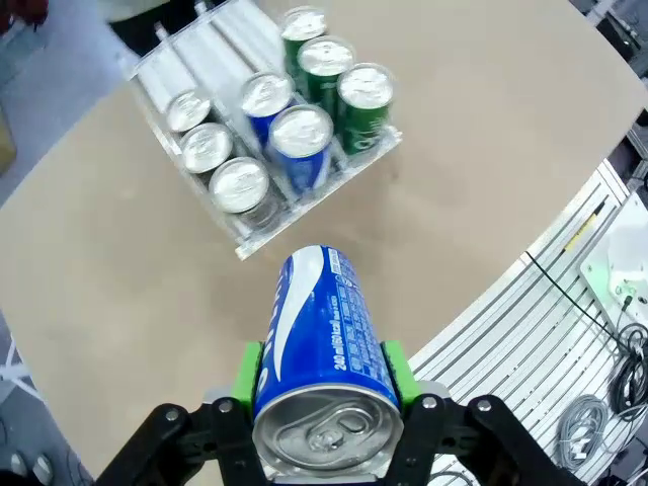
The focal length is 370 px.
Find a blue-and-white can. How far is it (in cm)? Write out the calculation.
Position in the image: (302, 131)
Edge pixels: (280, 159), (332, 133)
Size in pixels = √((332 - 280)² + (159 - 133)²) = 58 px
Physical size ≈ 5.1 cm
Distance from the camera = focal length · physical size / size in pixels = 370 · 5.1 / 58 = 32.5 cm
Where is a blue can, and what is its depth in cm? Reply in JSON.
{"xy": [266, 93], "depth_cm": 31.9}
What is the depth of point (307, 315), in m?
0.135
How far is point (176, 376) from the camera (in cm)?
42.5
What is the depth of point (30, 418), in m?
1.234
